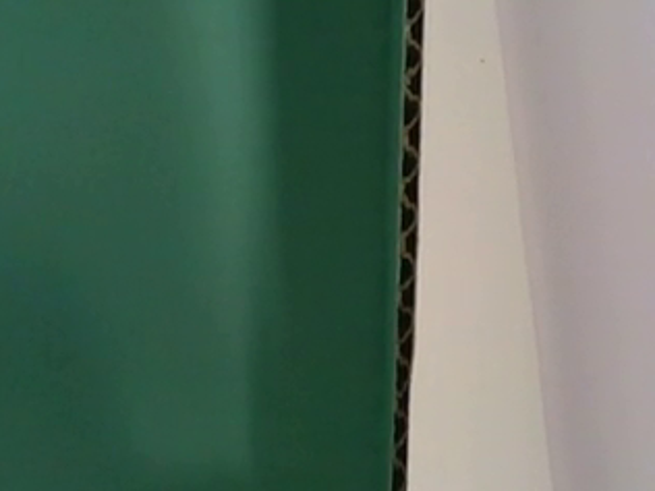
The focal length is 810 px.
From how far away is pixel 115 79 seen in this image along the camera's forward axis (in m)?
0.110

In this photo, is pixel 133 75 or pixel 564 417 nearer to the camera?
pixel 133 75

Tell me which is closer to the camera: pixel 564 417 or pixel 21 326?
pixel 21 326

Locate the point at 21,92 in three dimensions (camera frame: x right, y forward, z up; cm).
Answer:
(-4.1, 11.0, 2.0)

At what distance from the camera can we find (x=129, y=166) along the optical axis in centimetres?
11.1

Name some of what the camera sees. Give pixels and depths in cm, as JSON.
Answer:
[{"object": "green panel", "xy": [48, 160], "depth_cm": 11.1}]

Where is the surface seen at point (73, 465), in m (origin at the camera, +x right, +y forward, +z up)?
(-0.035, 0.114, -0.030)

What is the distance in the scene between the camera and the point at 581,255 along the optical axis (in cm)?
50.5

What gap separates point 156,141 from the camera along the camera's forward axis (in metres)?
0.110

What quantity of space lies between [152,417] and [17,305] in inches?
0.93

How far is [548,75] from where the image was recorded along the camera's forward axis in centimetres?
47.8

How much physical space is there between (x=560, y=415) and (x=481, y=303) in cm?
17.1

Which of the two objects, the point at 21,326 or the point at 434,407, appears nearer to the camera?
the point at 21,326

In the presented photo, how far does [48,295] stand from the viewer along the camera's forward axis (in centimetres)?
11.2

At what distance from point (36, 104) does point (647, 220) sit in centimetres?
43.8

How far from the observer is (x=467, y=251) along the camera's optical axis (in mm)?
381

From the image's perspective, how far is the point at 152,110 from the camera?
11.0 centimetres

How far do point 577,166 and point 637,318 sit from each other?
0.104 metres
